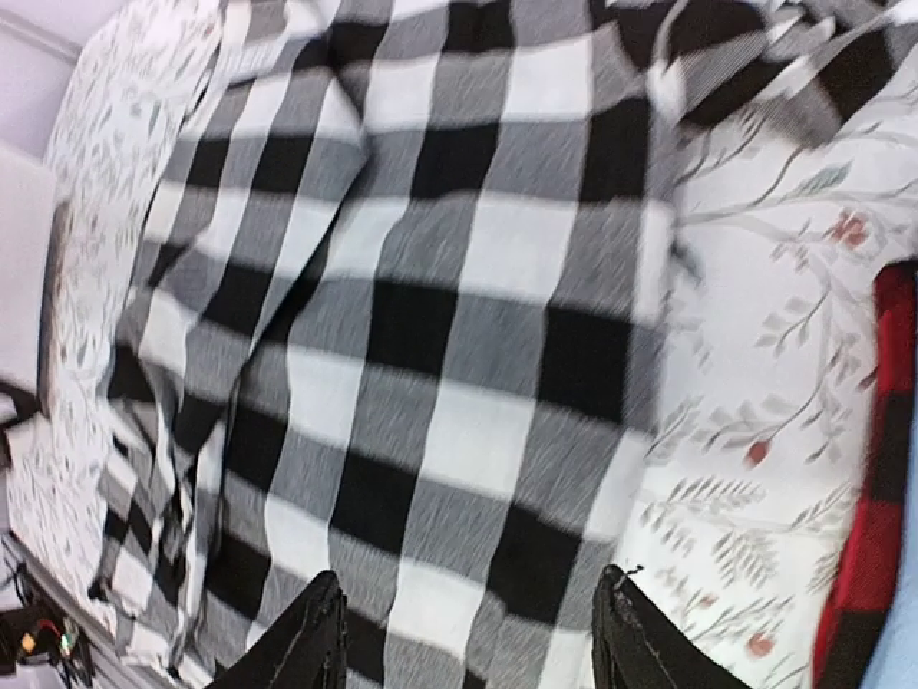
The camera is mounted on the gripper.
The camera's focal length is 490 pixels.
How far must the arm move sideways so the gripper is aligned with the cloth at pixel [839, 627]? Right 12.9 cm.
In the wrist image, what vertical offset does the cloth at pixel [839, 627] have from the end effector's pointing axis? Down 5.1 cm.
